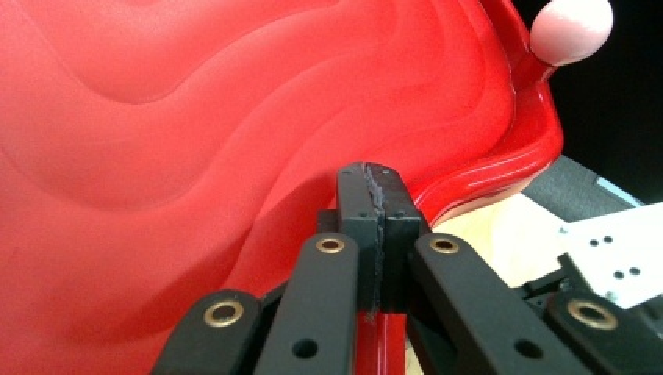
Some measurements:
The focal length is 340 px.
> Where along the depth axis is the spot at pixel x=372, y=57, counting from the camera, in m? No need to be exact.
0.14 m
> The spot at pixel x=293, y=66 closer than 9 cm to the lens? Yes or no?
no
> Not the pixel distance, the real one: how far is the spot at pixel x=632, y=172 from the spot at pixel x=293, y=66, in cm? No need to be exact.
153 cm
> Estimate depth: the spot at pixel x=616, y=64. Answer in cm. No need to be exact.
100 cm
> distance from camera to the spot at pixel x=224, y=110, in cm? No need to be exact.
11 cm
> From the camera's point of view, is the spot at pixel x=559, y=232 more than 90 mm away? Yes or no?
yes
